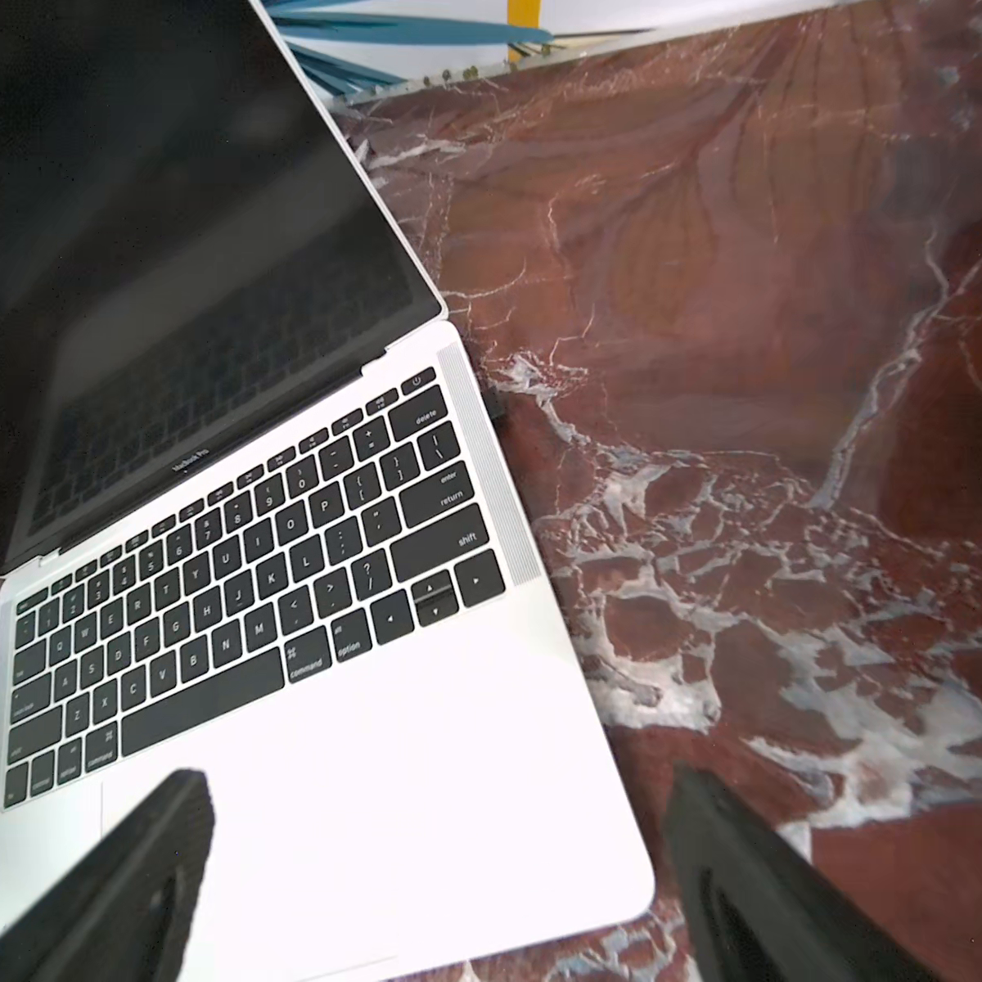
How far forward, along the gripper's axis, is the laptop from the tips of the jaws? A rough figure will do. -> 15 centimetres
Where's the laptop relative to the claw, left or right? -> left
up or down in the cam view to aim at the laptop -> up
